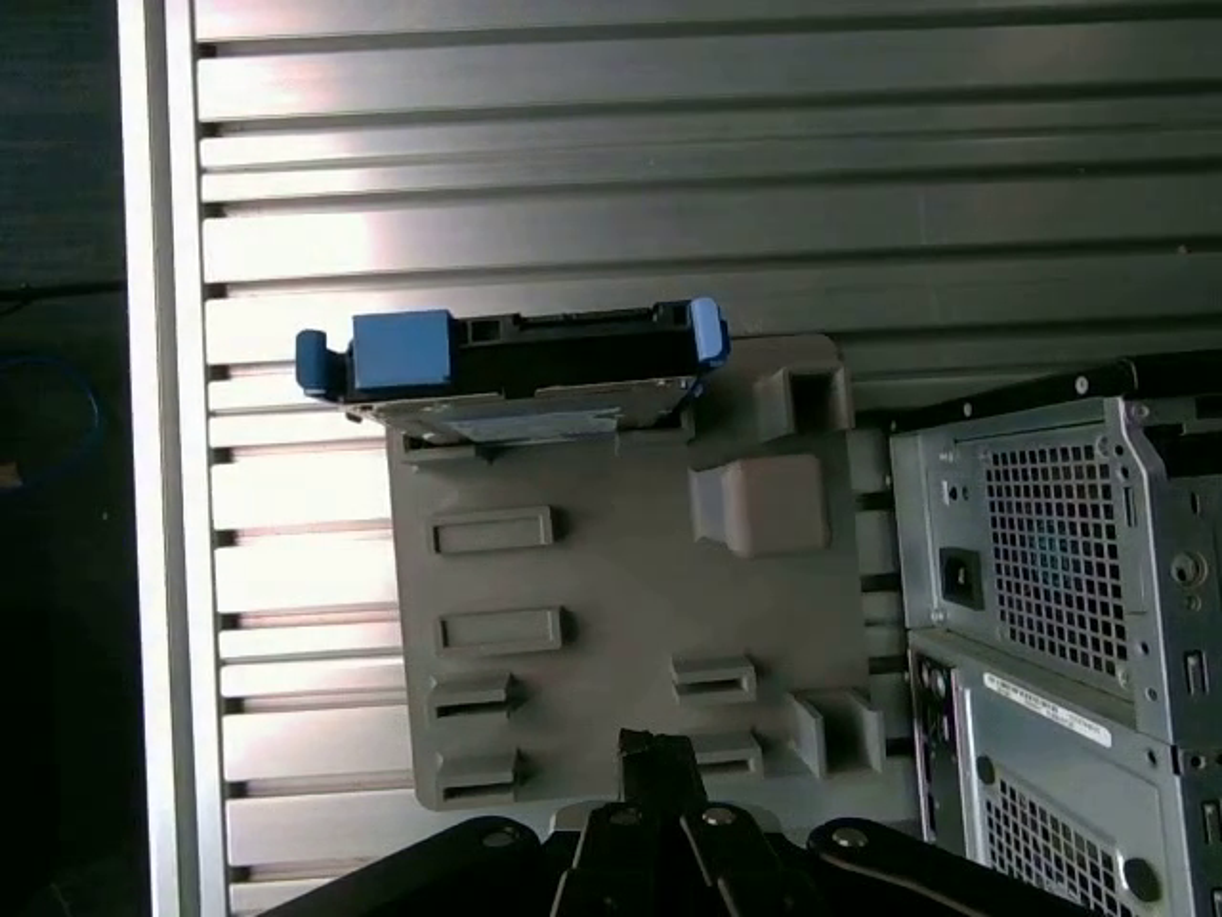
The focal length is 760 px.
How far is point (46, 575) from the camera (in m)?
1.18
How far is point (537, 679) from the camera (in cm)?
35.3
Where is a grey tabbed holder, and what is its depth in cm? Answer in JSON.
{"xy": [659, 581], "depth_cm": 35.6}
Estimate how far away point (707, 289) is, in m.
0.37
